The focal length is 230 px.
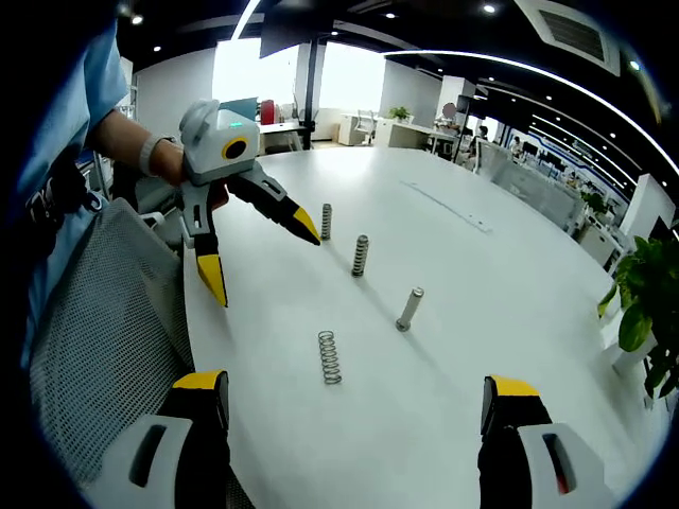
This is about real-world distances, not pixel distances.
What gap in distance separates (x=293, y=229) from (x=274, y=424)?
8.32 inches

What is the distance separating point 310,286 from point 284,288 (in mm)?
32

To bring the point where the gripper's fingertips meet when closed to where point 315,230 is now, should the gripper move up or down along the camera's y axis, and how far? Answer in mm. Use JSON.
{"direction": "up", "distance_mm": 109}

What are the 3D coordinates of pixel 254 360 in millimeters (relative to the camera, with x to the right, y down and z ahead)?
(-92, 88, 194)

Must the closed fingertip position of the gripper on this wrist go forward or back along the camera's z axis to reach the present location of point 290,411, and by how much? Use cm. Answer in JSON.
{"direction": "forward", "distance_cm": 3.6}

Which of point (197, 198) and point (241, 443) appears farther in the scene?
point (197, 198)

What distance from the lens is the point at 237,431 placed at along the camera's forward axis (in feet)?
0.453

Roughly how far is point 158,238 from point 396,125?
3.725m

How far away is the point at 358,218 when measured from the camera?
411 millimetres

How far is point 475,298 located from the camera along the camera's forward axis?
0.287 metres

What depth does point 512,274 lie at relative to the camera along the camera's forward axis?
0.341 metres

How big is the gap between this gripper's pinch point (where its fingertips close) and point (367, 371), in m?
0.084

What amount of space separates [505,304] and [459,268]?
0.317 ft

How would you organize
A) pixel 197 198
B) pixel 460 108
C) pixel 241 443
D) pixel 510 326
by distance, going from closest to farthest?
pixel 241 443 → pixel 197 198 → pixel 510 326 → pixel 460 108

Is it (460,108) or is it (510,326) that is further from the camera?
(460,108)

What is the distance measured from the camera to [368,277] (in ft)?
0.978

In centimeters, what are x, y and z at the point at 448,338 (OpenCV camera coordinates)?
(11.4, 7.9, 23.3)

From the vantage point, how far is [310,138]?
96.4cm

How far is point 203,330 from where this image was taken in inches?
8.14

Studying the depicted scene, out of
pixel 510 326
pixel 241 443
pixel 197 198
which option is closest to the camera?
pixel 241 443

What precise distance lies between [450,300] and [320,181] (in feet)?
1.412

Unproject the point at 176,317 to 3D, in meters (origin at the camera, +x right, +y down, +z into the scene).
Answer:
(-0.234, 0.065, 0.236)

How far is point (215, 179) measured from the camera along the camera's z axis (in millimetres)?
195

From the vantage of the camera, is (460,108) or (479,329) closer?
(479,329)

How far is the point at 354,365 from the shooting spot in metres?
0.204

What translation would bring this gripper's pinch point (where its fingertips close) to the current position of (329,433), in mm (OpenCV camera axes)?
(-20, 74, 26)

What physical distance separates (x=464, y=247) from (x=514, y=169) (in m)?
0.830
